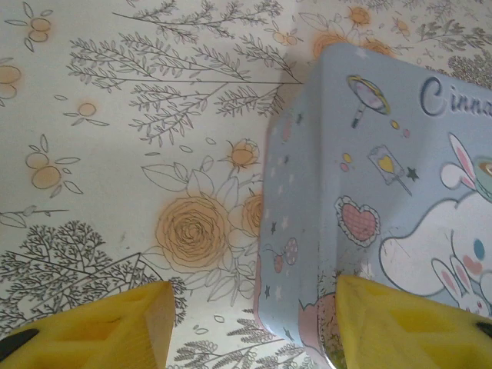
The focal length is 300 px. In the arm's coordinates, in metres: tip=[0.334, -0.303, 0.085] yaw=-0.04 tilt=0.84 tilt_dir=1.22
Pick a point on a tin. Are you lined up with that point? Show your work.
Tin: pixel (369, 154)
Going straight down, the gripper lands at: (211, 293)
Offset right in the picture ≈ 0.044 m
Offset up in the picture ≈ 0.051 m
Picture right, in the arm's axes = (cos(yaw), sin(yaw)) = (cos(-0.04), sin(-0.04)) = (0.999, -0.040)
Picture up, in the arm's axes = (-sin(yaw), cos(yaw)) = (0.040, 0.999)
Move = offset right * picture right + offset up * picture up = 0.044 * (0.999, -0.040) + 0.051 * (0.040, 0.999) = (0.046, 0.049) m
New position = tip + move = (0.334, -0.303) + (0.046, 0.049) = (0.380, -0.254) m
Length of the move = sqrt(0.046^2 + 0.049^2) = 0.067 m
Lined up (within 0.02 m)? 0.067 >= 0.02, so no
